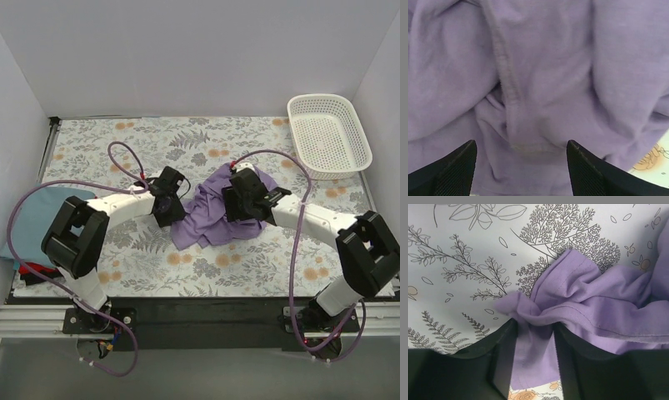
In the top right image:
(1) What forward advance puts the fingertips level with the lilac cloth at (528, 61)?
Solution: 0.035 metres from the fingertips.
